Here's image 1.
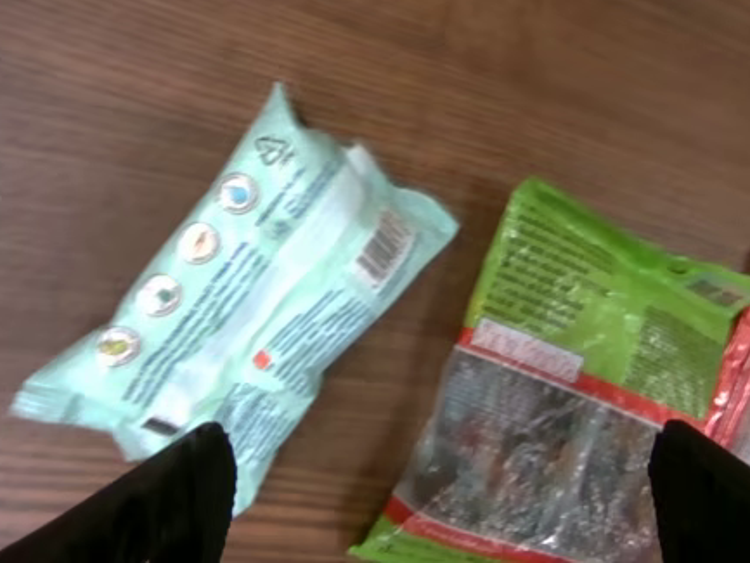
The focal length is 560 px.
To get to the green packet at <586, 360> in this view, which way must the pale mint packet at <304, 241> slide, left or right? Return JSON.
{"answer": "right"}
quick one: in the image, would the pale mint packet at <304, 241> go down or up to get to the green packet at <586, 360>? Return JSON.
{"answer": "down"}
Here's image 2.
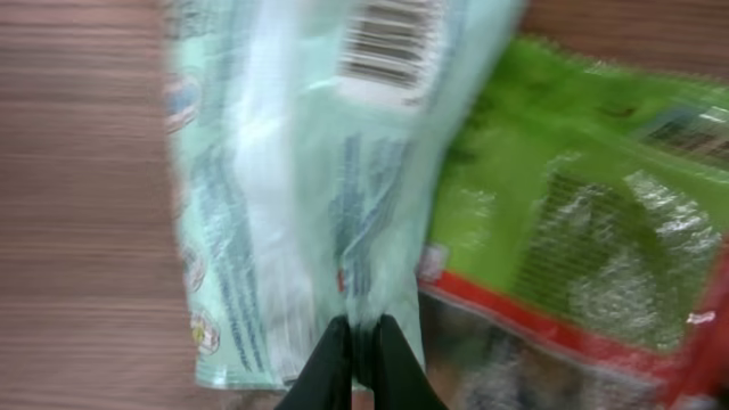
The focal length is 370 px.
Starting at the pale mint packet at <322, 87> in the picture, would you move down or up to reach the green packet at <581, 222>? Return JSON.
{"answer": "down"}
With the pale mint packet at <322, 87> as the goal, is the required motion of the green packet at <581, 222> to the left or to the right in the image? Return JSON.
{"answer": "left"}
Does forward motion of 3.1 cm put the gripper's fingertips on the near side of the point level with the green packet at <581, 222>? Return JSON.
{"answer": false}
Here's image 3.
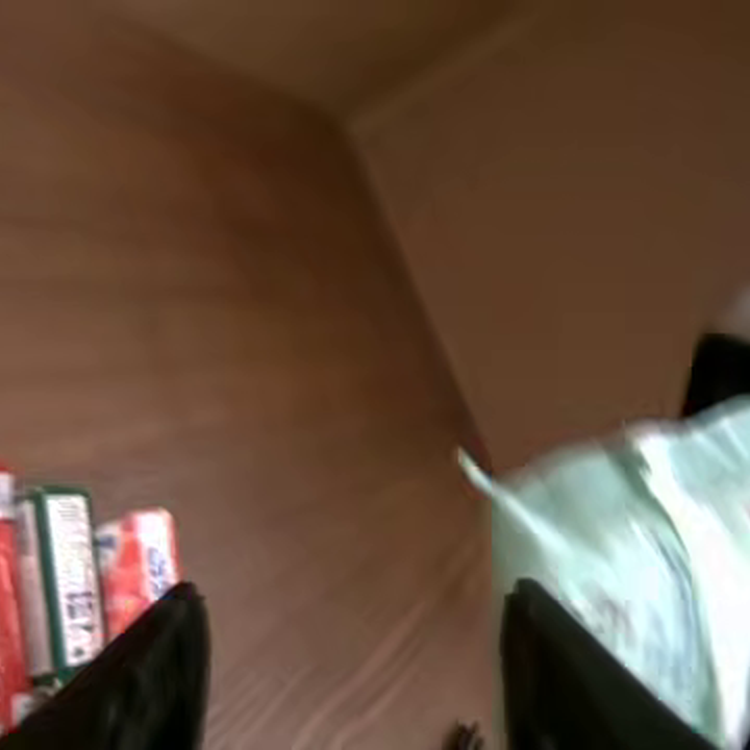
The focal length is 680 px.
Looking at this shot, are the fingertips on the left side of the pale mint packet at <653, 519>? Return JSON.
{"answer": true}
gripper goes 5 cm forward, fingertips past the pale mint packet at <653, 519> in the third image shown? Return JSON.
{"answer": true}
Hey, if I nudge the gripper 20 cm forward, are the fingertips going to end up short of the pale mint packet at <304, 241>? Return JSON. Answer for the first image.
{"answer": false}
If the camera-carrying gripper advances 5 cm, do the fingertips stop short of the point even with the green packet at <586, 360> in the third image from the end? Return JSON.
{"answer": true}
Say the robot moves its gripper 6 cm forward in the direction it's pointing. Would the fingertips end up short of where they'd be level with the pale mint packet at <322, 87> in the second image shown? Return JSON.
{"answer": false}
